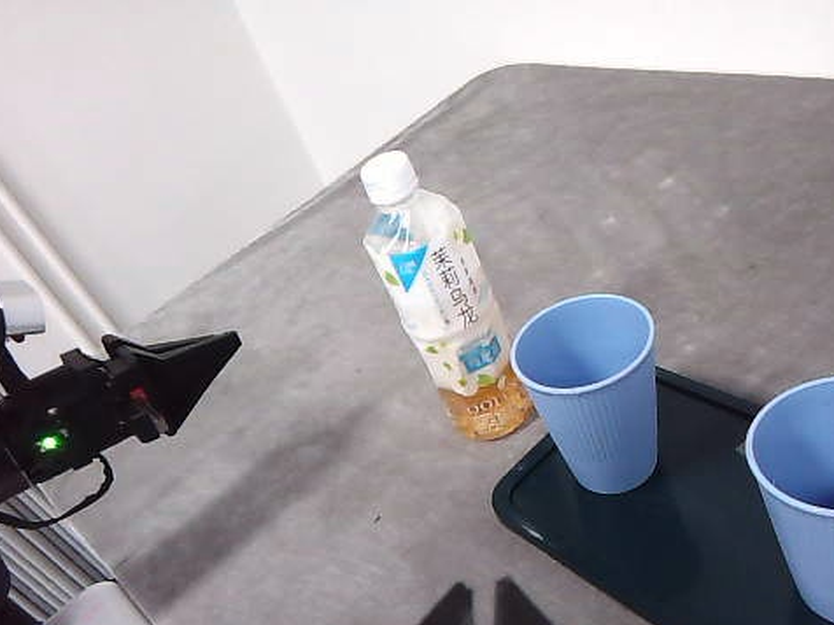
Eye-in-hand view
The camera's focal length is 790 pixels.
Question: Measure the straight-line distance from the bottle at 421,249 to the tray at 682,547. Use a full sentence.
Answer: The tray at 682,547 lies at a distance from the bottle at 421,249 of about 22.9 centimeters.

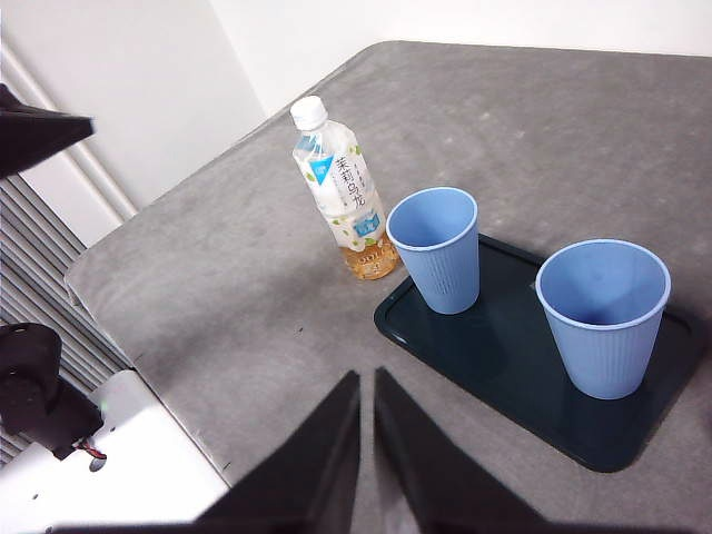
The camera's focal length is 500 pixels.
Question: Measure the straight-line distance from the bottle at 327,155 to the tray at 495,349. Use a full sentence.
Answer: The tray at 495,349 lies at a distance from the bottle at 327,155 of about 23.3 centimeters.

